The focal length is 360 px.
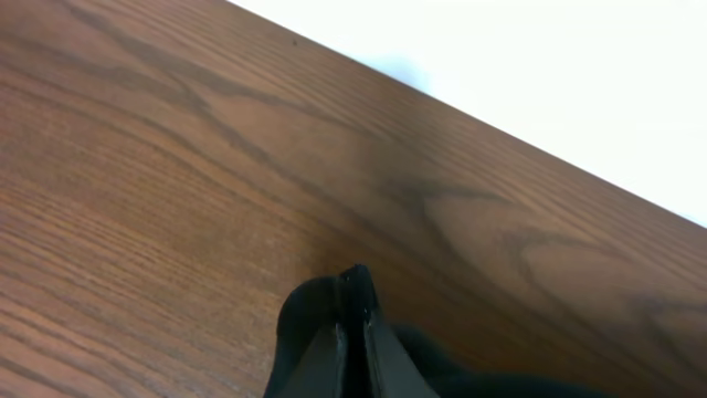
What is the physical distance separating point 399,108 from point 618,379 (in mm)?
262

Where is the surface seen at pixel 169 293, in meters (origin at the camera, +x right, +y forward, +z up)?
(-0.115, 0.220, -0.058)

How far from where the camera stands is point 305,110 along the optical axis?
295mm

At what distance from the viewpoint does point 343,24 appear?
292 mm

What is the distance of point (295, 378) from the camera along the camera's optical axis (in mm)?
59

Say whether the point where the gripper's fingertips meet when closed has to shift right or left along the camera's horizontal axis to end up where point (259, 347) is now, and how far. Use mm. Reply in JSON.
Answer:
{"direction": "left", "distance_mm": 58}

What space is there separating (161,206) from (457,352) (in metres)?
0.222

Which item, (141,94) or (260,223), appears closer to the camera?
(260,223)

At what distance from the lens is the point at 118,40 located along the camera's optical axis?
0.946 ft

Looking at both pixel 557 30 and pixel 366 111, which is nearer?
pixel 557 30

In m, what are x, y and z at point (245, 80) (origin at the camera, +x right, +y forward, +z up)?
(-0.092, 0.296, 0.099)

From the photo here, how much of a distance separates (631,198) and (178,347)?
1.251 ft

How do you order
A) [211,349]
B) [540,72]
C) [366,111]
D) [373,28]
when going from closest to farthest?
[211,349]
[540,72]
[373,28]
[366,111]

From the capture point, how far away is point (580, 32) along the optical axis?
0.223 metres

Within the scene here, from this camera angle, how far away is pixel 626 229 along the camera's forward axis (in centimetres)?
30.8

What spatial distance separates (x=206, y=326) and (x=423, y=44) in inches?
9.85

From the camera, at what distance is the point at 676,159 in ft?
0.889

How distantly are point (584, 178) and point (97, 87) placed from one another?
410mm

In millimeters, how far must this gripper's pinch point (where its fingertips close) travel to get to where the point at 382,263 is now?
161

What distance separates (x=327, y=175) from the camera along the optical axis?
0.900 ft

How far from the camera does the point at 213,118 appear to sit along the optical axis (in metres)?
0.276

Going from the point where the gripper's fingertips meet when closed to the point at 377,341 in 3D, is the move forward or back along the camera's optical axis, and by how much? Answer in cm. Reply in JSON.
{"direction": "back", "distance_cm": 2.3}

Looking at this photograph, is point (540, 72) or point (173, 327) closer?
point (173, 327)

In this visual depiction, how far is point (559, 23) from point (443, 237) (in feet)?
0.524

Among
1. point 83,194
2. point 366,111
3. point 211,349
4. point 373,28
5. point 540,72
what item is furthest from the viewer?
point 366,111

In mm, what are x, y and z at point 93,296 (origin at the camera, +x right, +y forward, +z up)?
(-157, 211, -58)

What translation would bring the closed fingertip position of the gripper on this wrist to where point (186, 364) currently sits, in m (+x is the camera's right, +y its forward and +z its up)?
(-0.098, 0.111, -0.062)
